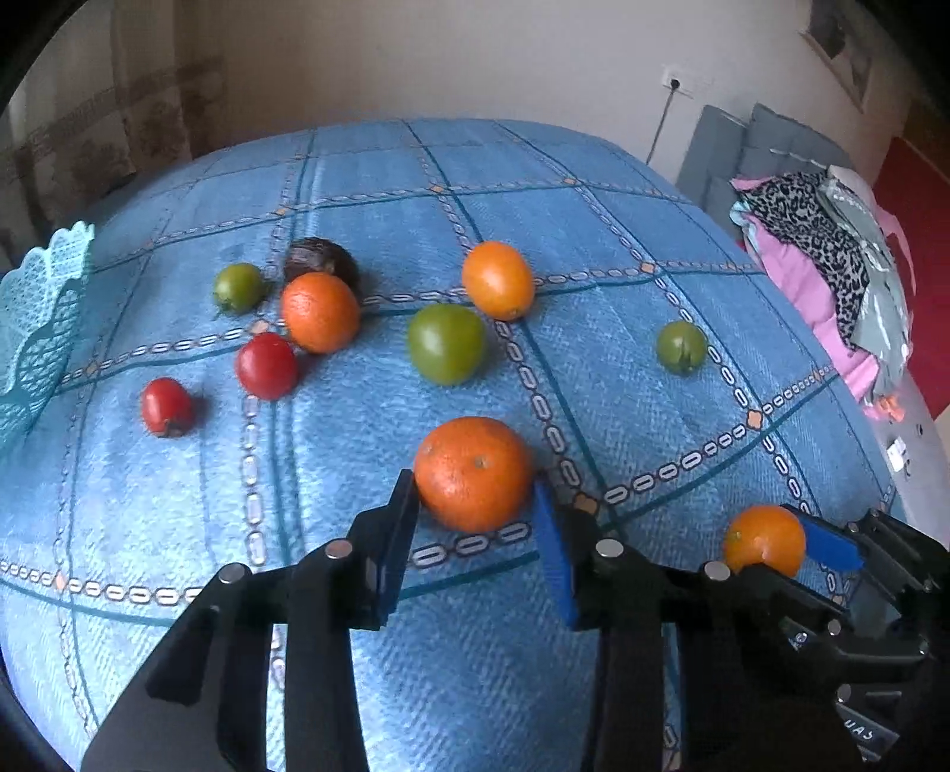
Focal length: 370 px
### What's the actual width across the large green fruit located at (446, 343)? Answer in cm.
About 3.3 cm across.

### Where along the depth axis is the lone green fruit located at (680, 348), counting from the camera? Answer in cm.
The depth is 16.8 cm.

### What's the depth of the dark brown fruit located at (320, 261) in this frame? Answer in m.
Around 0.156 m.

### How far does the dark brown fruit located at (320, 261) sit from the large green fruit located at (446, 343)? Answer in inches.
roughly 3.0 in

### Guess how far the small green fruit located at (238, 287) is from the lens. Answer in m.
Depth: 0.158 m.

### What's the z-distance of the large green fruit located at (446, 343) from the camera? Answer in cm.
It's about 14.3 cm away.

